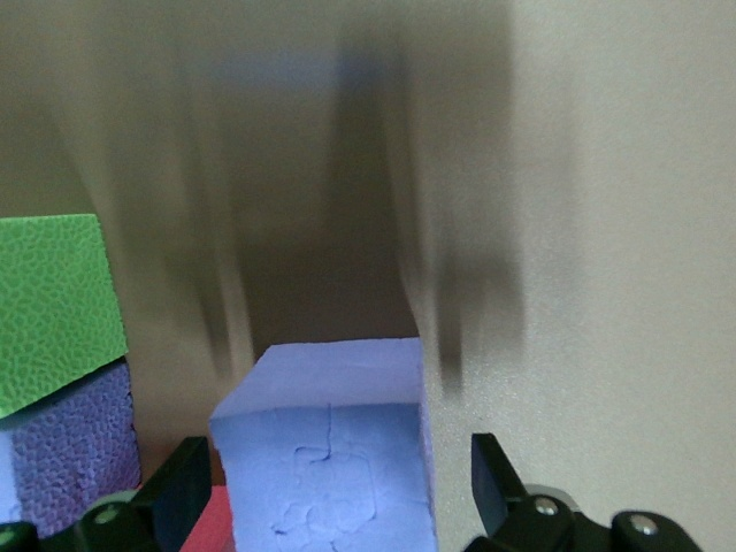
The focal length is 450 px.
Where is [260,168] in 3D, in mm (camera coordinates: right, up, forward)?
(-43, 43, 174)

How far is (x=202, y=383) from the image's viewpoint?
19.3cm

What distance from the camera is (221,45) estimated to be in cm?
16.8

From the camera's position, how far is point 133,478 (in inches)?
7.74

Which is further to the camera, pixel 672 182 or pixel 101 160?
pixel 101 160

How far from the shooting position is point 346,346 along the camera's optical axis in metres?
0.17

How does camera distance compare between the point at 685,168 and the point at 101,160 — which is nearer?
the point at 685,168

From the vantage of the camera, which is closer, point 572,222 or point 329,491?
point 329,491

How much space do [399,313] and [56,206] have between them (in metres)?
0.15

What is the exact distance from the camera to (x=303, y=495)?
0.405ft

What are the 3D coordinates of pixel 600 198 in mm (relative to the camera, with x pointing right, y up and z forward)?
(85, 29, 163)

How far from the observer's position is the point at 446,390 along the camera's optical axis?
0.598 ft

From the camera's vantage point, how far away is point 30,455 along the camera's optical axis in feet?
0.47

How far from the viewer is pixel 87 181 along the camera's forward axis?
18.2 centimetres

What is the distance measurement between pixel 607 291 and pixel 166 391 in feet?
0.62

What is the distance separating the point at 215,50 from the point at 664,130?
0.549 feet

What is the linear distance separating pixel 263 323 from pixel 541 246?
0.12m
